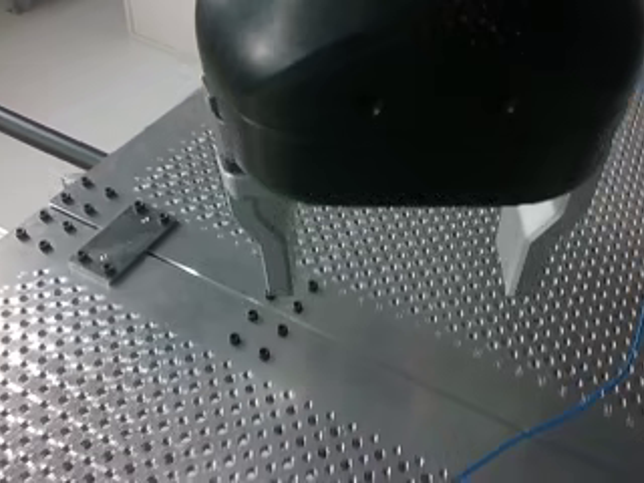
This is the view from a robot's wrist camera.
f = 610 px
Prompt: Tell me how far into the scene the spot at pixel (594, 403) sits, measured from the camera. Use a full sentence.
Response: The camera sees the spot at pixel (594, 403) at a depth of 52.2 centimeters.

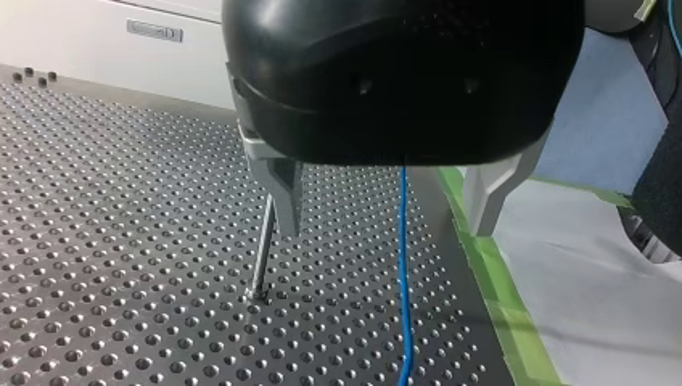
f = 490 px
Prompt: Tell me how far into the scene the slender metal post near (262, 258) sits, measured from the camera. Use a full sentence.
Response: The camera sees the slender metal post near (262, 258) at a depth of 35.9 centimeters.

